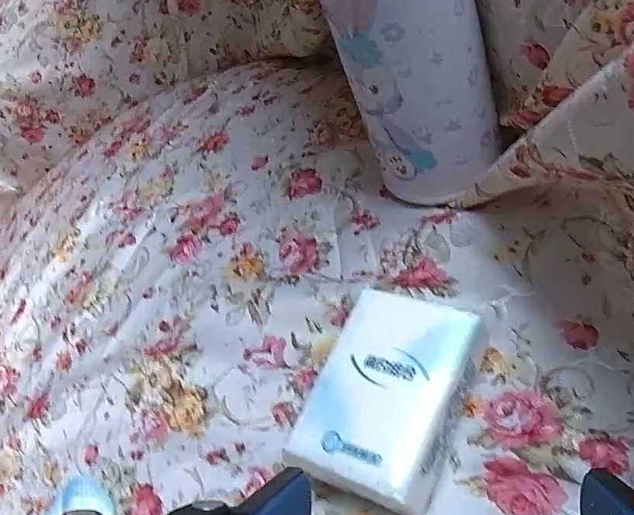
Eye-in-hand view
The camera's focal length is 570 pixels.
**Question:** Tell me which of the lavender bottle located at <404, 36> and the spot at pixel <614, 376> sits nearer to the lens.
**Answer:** The spot at pixel <614, 376>.

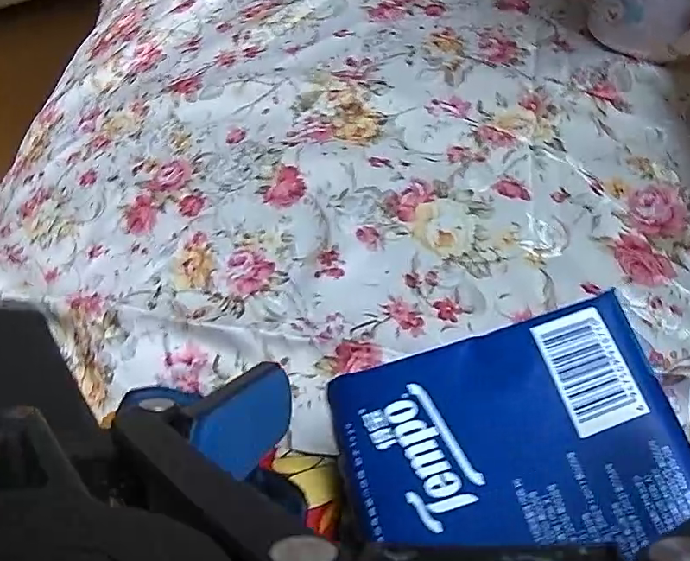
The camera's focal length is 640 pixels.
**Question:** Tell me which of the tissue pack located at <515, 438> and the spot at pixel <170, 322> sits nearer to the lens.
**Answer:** The tissue pack located at <515, 438>.

